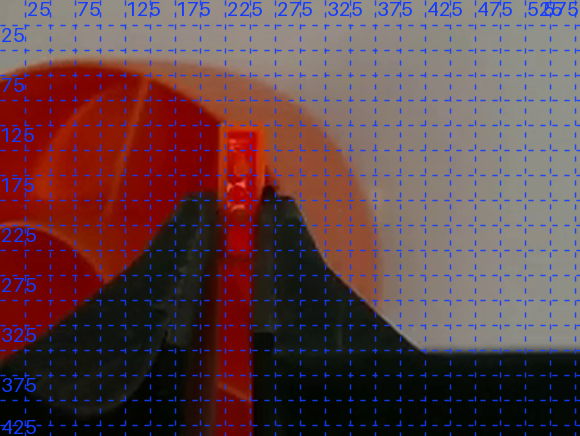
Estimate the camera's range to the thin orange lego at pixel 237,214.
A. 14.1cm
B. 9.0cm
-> A
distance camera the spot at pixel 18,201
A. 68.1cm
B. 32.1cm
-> B
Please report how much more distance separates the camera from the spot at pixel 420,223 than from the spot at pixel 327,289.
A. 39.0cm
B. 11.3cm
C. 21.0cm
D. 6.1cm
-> C
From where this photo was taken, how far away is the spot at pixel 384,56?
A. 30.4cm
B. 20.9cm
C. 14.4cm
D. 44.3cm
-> A
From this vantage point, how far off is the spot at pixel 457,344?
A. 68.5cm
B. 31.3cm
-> B
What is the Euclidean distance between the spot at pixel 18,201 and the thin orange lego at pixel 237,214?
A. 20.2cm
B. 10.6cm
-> A
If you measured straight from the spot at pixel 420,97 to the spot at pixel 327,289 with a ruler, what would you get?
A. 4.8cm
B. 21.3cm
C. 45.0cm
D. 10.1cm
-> B
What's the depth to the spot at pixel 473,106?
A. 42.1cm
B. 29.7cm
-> B
